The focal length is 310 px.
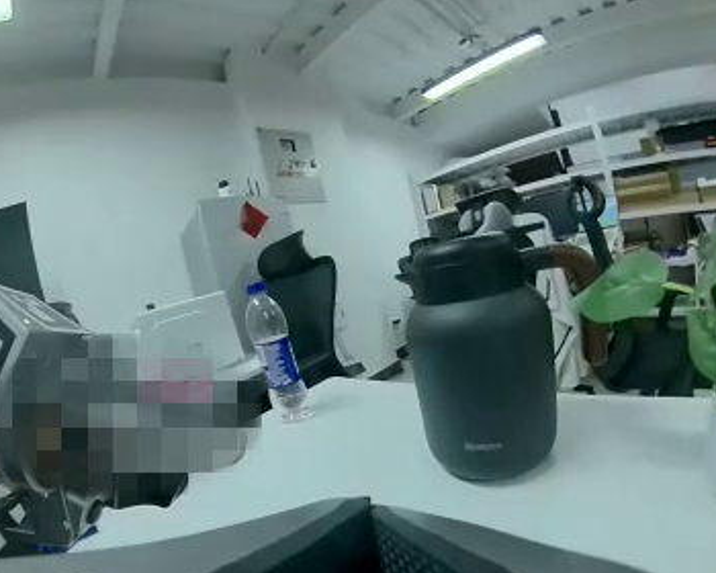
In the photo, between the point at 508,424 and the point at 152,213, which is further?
the point at 152,213

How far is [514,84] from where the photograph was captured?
9.831 feet

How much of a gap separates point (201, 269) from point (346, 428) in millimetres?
1464

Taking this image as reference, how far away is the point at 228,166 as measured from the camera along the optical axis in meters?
2.001

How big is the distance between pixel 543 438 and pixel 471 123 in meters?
3.973

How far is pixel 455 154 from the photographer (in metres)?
4.072

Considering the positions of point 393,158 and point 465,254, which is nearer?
point 465,254

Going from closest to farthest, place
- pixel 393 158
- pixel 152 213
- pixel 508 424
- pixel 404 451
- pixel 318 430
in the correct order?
pixel 508 424 < pixel 404 451 < pixel 318 430 < pixel 152 213 < pixel 393 158

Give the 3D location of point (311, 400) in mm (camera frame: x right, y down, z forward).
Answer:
(-90, 213, 554)

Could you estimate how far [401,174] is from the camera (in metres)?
3.255

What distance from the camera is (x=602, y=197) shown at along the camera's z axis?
0.918 meters

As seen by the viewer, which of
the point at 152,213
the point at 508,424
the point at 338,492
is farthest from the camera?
the point at 152,213

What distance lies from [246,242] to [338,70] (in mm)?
2211

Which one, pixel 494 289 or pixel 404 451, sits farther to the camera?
pixel 404 451

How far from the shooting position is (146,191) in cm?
165.5

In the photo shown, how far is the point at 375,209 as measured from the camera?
2863mm

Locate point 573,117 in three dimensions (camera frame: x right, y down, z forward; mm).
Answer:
(2580, -2205, 3189)

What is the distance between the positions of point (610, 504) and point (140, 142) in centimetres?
238.5

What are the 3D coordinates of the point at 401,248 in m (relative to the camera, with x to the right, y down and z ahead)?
(0.431, -0.381, 3.062)

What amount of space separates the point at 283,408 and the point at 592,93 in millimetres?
4560

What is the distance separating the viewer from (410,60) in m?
2.806

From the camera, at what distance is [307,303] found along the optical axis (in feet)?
4.486

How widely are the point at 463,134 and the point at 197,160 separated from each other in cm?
305.1
